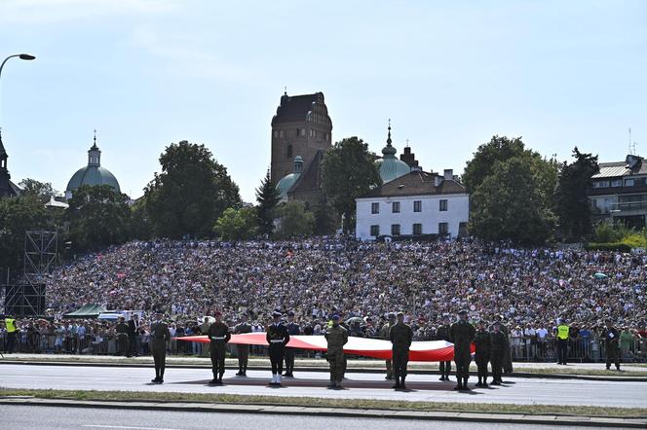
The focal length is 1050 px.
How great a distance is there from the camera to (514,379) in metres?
30.6

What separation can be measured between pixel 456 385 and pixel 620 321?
26.7 metres

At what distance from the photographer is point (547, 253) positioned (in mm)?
69625

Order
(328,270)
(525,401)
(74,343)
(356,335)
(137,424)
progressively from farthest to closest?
1. (328,270)
2. (74,343)
3. (356,335)
4. (525,401)
5. (137,424)

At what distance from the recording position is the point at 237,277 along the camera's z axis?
7488 cm

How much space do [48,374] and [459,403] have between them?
16048 mm

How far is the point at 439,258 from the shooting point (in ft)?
235

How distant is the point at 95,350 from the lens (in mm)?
48562

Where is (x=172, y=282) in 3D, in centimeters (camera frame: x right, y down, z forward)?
(-1097, 493, 7638)

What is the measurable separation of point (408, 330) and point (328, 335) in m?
2.14

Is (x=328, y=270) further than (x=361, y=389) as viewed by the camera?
Yes

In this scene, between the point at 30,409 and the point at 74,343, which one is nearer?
the point at 30,409

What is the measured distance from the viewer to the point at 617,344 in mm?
35531

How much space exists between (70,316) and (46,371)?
3116 cm

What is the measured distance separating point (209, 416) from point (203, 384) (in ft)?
26.4

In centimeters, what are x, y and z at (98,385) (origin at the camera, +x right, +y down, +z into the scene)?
(-565, 430, 2636)

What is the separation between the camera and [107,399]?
70.1ft

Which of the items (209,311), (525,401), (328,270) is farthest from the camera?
(328,270)

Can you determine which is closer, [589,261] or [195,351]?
[195,351]

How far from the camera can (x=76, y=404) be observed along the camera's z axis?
2058cm

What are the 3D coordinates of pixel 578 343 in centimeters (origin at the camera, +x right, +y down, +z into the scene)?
(1035, 524, 4256)

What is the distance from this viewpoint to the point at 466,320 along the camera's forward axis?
26.2 m

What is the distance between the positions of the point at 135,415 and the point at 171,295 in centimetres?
5463
